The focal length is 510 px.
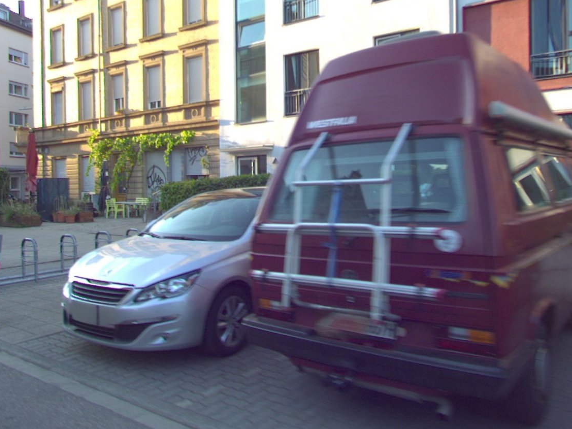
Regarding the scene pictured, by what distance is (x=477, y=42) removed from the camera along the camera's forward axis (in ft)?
10.4

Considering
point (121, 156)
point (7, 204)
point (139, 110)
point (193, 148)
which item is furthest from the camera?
point (121, 156)

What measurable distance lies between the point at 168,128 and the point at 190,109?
143 centimetres

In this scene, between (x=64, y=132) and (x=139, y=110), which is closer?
(x=139, y=110)

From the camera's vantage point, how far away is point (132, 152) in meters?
25.5

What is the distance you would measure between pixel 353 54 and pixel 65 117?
29.3 meters

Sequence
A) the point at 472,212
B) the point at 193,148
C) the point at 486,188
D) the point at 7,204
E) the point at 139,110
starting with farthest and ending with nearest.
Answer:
the point at 139,110, the point at 193,148, the point at 7,204, the point at 472,212, the point at 486,188

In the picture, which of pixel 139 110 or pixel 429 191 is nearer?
pixel 429 191

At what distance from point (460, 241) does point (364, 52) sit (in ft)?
5.54

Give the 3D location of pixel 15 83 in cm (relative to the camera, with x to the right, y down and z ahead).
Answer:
(-2527, -1185, 4675)

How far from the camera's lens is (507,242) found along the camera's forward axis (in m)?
2.67

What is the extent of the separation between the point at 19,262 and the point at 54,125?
2240 centimetres

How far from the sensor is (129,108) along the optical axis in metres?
25.9

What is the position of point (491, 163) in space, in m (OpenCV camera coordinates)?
(1.12, -0.27, 2.81)

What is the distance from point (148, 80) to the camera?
989 inches

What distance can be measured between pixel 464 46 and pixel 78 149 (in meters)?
28.7

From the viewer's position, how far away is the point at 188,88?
77.1 feet

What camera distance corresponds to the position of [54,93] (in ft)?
98.3

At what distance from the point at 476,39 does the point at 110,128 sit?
2612 centimetres

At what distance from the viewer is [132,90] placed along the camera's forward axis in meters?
25.7

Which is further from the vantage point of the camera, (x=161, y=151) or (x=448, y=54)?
(x=161, y=151)

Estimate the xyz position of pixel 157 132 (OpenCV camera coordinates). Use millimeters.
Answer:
(-6195, -3858, 24531)

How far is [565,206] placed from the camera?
4.98 metres
